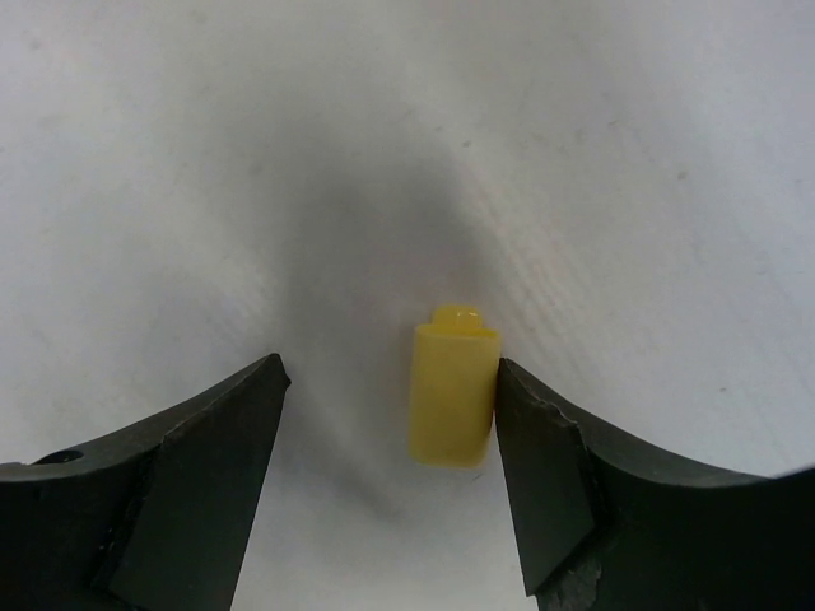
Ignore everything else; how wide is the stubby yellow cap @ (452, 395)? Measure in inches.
0.9 in
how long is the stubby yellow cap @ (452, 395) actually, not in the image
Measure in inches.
1.8 in
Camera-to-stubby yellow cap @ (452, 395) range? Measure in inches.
5.4 in
